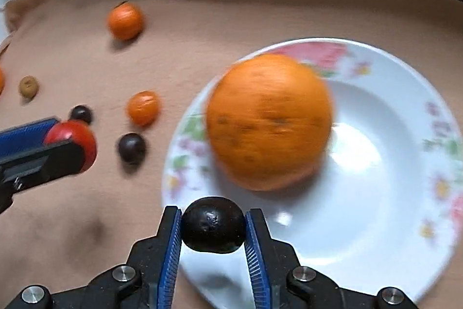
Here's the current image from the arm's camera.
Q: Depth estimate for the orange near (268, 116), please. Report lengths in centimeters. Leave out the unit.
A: 13.4
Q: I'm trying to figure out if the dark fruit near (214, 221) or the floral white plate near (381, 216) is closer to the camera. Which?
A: dark fruit
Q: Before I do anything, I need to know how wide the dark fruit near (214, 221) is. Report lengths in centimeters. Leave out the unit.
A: 2.5
